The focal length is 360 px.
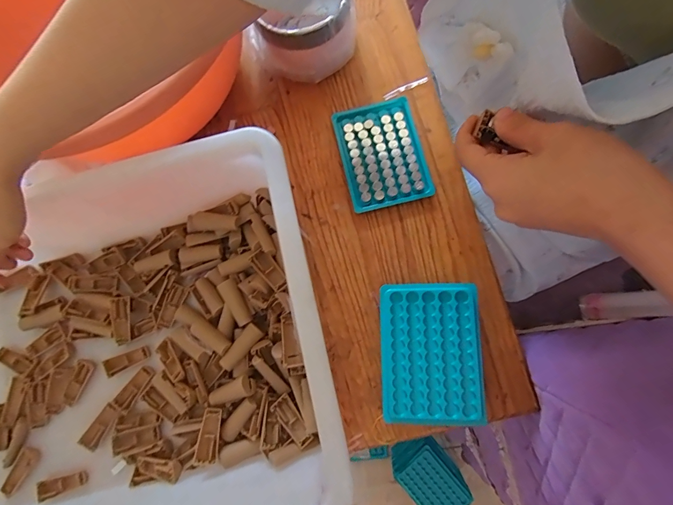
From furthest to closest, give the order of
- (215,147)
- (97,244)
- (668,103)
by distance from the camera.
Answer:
(97,244), (215,147), (668,103)

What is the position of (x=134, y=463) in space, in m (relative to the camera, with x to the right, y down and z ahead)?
(-0.212, 0.221, 0.372)

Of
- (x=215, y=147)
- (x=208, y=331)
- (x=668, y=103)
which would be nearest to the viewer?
(x=668, y=103)

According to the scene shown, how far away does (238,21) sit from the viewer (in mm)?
237

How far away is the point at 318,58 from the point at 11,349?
48.9 cm

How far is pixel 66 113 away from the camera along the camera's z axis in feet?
0.791

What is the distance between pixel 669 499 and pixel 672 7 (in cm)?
27.9

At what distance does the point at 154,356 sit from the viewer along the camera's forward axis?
39.7cm

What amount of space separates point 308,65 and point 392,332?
12.64 inches

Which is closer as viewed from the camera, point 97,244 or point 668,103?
point 668,103

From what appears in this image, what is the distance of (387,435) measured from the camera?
0.367 m

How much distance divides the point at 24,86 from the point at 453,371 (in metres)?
0.391

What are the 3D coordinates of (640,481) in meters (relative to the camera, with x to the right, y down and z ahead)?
(0.189, 0.143, 0.221)

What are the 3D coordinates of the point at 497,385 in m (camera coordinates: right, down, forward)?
(0.166, 0.138, 0.367)

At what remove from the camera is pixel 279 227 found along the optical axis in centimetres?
30.0

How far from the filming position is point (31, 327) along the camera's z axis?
15.90 inches

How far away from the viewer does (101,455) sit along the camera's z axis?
37.6 centimetres

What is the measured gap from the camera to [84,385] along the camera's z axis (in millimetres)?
394

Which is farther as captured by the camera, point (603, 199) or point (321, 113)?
point (321, 113)

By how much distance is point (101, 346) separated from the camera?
1.330 ft

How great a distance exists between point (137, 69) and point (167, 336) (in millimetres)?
274

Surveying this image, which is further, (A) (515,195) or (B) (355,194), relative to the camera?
(B) (355,194)

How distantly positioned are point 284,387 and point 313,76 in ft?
1.191
